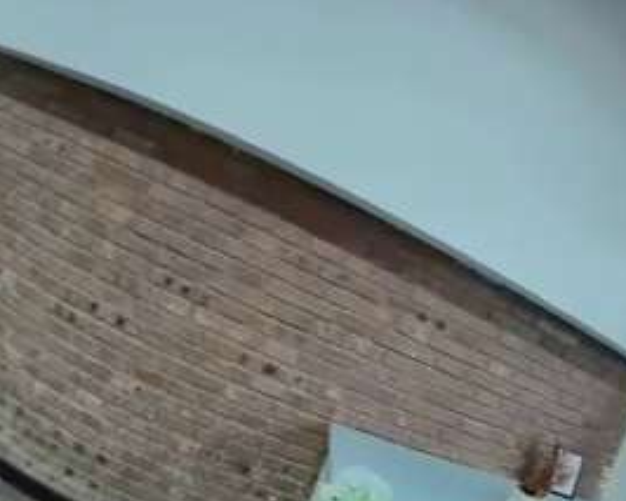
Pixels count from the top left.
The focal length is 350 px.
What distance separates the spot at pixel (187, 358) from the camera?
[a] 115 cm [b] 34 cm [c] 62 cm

[a] 115 cm

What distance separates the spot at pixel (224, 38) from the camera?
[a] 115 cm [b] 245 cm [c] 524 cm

[a] 115 cm

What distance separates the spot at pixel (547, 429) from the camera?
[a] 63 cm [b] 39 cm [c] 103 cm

[c] 103 cm

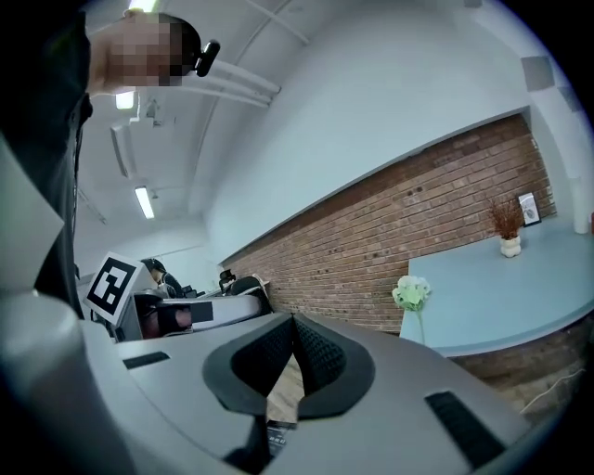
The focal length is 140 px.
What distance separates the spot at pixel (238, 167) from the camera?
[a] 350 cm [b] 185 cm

[b] 185 cm

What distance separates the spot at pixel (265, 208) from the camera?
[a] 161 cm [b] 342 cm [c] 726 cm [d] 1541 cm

[a] 161 cm

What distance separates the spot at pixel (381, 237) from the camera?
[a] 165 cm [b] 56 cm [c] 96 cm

[c] 96 cm

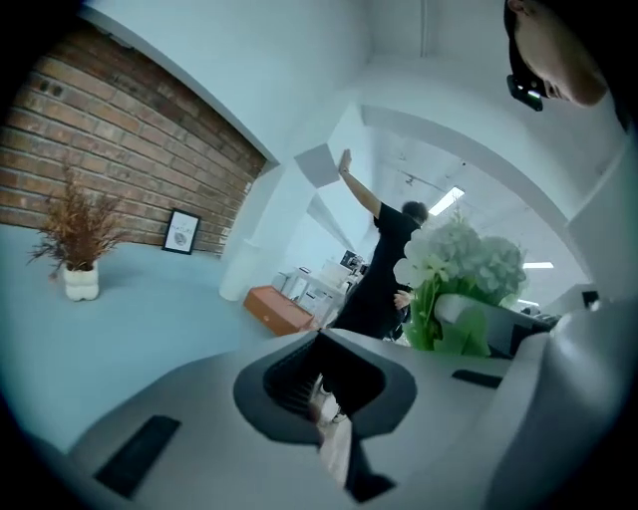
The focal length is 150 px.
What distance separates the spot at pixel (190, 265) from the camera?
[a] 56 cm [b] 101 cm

[a] 56 cm

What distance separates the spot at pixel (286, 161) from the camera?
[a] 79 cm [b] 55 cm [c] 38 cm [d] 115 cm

[a] 79 cm

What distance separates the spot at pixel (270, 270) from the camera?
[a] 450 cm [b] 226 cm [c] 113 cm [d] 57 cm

[c] 113 cm

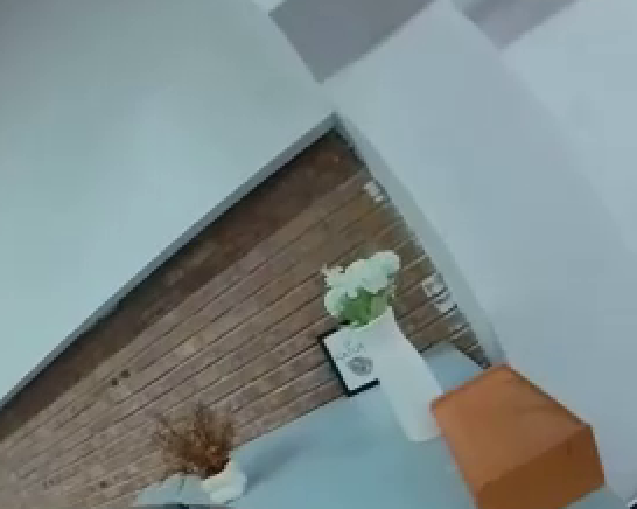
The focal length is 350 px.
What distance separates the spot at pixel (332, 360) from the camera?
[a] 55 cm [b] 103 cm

[b] 103 cm

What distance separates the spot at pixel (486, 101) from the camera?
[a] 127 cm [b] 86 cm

[b] 86 cm

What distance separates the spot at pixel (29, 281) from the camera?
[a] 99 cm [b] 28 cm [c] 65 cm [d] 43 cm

[a] 99 cm

